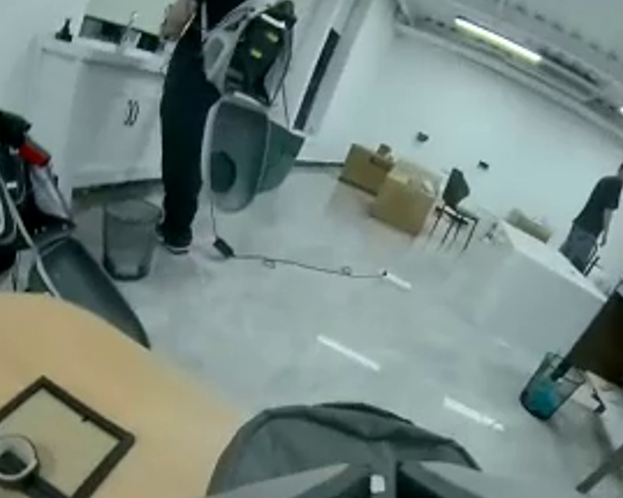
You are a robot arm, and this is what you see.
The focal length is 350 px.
camera depth of the point at (577, 52): 9 ft.
camera depth of the point at (512, 174): 14 ft.
camera depth of the point at (445, 323): 6 ft.
